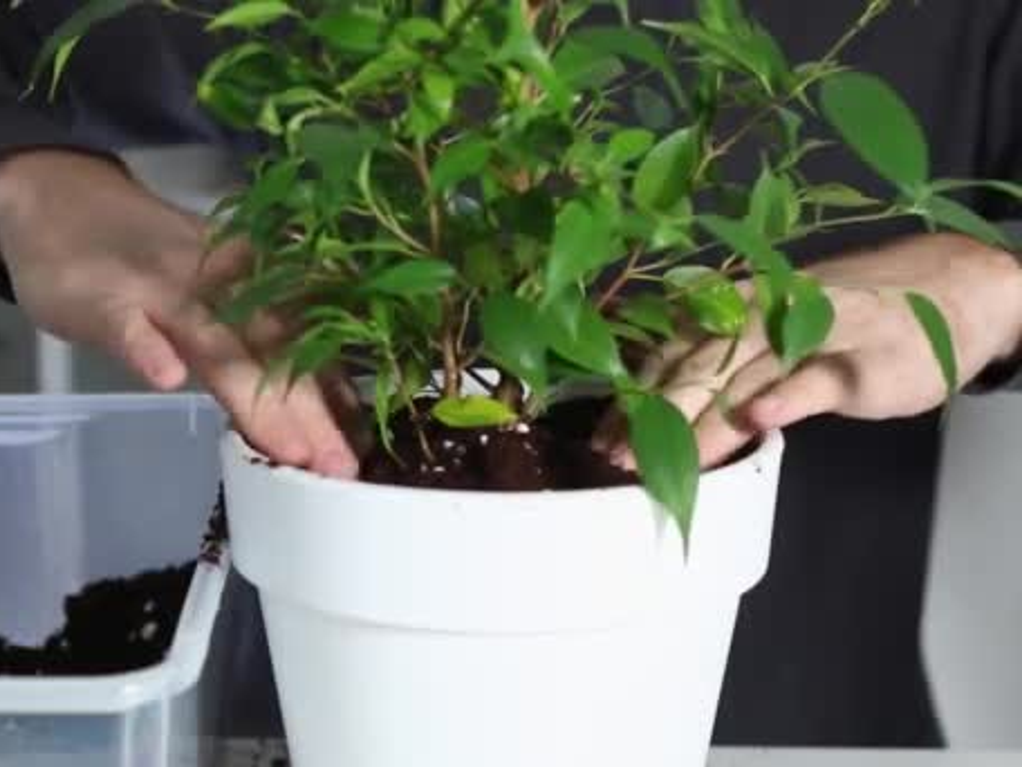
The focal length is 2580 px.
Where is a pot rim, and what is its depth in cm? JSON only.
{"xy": [424, 492], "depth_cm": 95.1}
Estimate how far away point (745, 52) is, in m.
0.947
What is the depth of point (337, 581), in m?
0.975
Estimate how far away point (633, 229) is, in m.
0.924
